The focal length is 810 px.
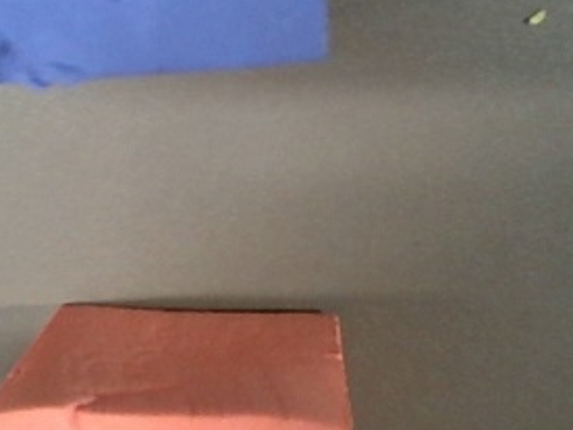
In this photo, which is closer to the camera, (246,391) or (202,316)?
(246,391)

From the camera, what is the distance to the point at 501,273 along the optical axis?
0.608 ft

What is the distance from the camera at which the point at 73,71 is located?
11.0cm

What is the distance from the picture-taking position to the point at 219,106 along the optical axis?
0.17 metres

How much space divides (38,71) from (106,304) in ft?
0.27

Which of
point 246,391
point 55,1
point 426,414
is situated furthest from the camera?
point 426,414

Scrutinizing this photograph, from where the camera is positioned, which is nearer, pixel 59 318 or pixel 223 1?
pixel 223 1

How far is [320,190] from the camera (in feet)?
0.58

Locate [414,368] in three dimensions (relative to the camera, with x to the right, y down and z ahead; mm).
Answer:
(29, 36, 190)

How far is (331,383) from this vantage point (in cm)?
14.8

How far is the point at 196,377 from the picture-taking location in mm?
146

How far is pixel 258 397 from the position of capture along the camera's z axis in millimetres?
139

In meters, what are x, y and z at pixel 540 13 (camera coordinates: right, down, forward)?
(0.052, -0.042, 0.169)

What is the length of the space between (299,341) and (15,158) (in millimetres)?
72

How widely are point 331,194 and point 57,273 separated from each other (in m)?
0.06

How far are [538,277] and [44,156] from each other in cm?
11.3

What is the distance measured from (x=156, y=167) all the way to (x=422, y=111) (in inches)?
2.28

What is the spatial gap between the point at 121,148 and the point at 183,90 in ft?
0.06

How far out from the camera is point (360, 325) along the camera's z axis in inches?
7.34

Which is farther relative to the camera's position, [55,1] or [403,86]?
[403,86]

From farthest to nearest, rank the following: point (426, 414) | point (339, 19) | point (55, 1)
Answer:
point (426, 414), point (339, 19), point (55, 1)

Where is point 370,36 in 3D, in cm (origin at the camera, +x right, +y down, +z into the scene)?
(1.7, -3.7, 16.8)

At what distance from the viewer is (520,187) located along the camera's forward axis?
0.589ft
